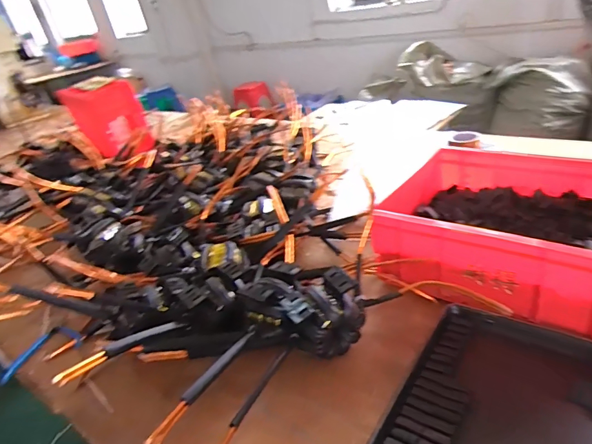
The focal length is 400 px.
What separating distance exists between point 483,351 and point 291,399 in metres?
0.265

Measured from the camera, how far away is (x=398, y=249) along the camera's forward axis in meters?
0.632

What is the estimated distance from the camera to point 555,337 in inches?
20.98

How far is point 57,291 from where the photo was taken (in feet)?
1.865

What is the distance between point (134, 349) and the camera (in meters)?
0.538

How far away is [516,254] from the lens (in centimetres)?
52.9

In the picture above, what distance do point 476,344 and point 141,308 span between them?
49.5 centimetres

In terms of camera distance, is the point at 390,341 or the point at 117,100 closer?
the point at 390,341

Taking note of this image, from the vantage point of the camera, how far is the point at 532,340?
533 millimetres

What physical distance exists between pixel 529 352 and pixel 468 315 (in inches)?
3.56

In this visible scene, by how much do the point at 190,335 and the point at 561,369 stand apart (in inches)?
20.26

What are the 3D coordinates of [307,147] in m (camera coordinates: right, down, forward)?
(0.032, -0.193, 1.040)

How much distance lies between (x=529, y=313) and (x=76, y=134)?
177.4cm

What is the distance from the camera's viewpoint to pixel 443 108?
5.385ft

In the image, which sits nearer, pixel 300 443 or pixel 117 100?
pixel 300 443

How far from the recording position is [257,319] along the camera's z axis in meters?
0.602

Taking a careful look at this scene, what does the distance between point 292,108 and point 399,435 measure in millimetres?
1034

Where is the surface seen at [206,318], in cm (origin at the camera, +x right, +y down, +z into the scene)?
(-13.4, 14.7, 62.6)

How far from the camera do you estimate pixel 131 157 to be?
1.257 meters

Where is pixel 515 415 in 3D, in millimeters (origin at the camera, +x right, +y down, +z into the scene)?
(254, 223, 445)

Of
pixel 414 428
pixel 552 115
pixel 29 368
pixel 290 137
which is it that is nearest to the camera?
pixel 414 428

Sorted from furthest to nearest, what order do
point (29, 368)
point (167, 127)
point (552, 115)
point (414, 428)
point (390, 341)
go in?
point (552, 115) → point (167, 127) → point (29, 368) → point (390, 341) → point (414, 428)
